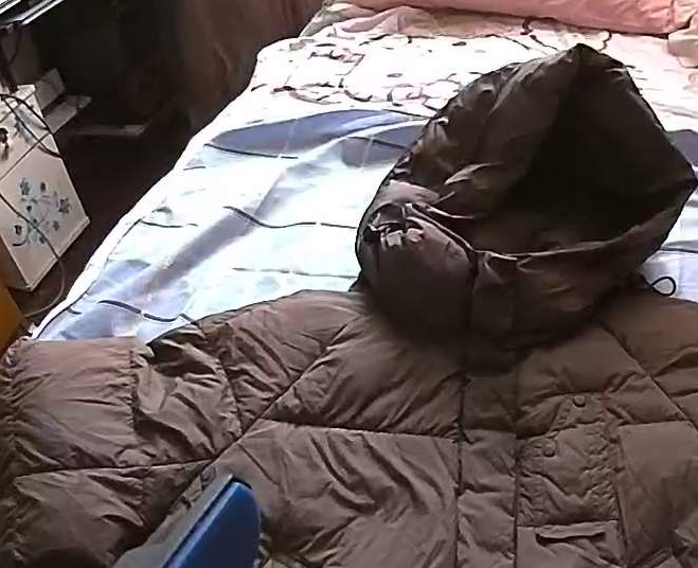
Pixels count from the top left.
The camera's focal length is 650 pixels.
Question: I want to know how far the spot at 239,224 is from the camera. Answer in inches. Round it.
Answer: Roughly 33 inches

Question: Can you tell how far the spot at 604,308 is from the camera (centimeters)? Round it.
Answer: Roughly 59 centimeters

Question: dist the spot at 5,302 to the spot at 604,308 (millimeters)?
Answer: Roughly 1472 millimeters

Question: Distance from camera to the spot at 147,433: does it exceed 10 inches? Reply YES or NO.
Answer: YES

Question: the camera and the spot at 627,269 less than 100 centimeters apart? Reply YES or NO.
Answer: YES

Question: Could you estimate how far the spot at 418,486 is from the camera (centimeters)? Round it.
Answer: Roughly 50 centimeters

